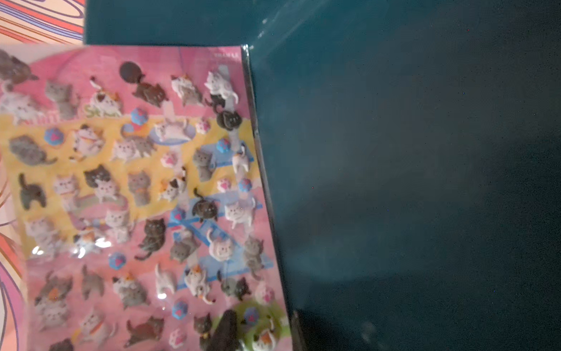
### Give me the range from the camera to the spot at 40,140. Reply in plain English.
From the look of it, the spot at 40,140 is 8.3 centimeters from the camera.

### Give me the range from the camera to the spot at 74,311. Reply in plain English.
From the look of it, the spot at 74,311 is 8.0 centimeters from the camera.

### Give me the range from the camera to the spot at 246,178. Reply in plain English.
From the look of it, the spot at 246,178 is 11.1 centimeters from the camera.

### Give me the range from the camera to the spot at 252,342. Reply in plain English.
From the look of it, the spot at 252,342 is 9.5 centimeters from the camera.

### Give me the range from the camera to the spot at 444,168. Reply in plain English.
From the look of it, the spot at 444,168 is 6.7 centimeters from the camera.

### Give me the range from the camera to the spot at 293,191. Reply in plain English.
From the look of it, the spot at 293,191 is 10.4 centimeters from the camera.

